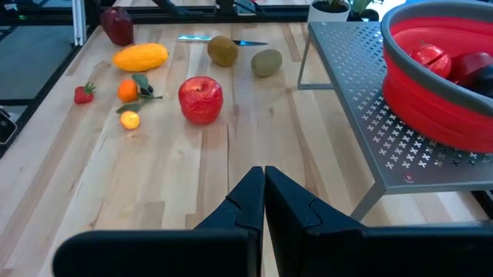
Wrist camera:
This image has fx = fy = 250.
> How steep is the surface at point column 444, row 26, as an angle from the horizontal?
About 54 deg
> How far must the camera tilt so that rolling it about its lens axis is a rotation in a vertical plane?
About 50 deg
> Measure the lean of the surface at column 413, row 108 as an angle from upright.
About 23 deg
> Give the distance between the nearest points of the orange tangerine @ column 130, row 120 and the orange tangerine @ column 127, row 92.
About 0.056 m
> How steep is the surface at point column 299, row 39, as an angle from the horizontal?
About 0 deg
